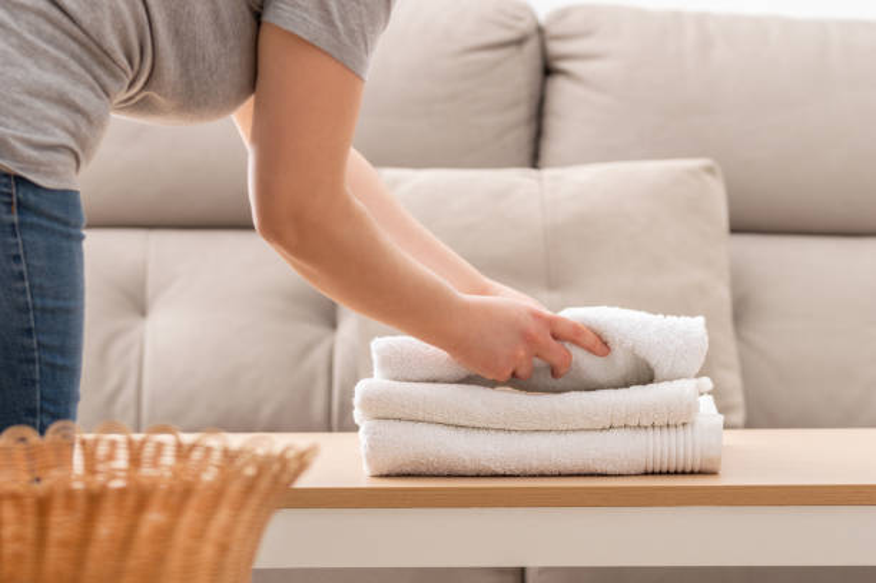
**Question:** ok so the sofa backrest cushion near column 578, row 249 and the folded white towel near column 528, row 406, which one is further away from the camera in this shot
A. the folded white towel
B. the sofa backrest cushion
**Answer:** B. the sofa backrest cushion

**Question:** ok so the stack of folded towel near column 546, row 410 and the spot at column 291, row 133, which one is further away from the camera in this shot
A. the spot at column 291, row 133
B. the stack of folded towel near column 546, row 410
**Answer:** B. the stack of folded towel near column 546, row 410

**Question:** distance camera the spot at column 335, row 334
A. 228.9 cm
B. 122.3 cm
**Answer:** A. 228.9 cm

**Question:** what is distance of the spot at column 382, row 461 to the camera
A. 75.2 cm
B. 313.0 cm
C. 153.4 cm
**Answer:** C. 153.4 cm

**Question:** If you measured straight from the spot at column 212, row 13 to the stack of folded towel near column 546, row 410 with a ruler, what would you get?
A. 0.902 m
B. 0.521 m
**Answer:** B. 0.521 m

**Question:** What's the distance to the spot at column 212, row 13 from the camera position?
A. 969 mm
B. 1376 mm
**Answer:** B. 1376 mm

